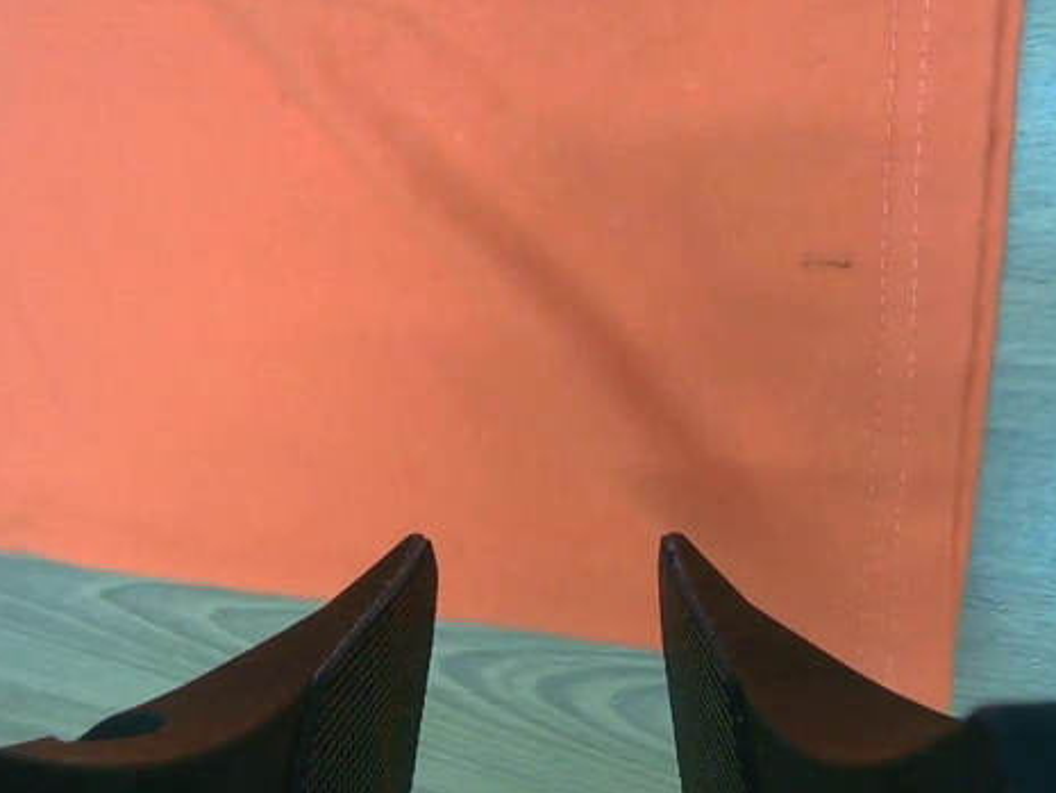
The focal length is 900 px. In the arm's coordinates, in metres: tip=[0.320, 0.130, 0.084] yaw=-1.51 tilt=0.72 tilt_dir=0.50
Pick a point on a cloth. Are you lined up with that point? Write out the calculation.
Cloth: pixel (543, 228)
Going straight down, the gripper lands at: (655, 454)
Error right in the image ≈ -0.027 m
Error up in the image ≈ 0.053 m
Image right, in the arm's axes = (cos(yaw), sin(yaw)) = (cos(-1.51), sin(-1.51)) = (0.061, -0.998)
Image up, in the arm's axes = (-sin(yaw), cos(yaw)) = (0.998, 0.061)
Move = error right · image right + error up · image up = -0.027 · (0.061, -0.998) + 0.053 · (0.998, 0.061) = (0.051, 0.030) m
New position = tip + move = (0.320, 0.130) + (0.051, 0.030) = (0.371, 0.160) m
Length of the move = √(0.051² + 0.030²) = 0.059 m
Lined up (within 0.02 m)? 0.059 ≥ 0.02, so no
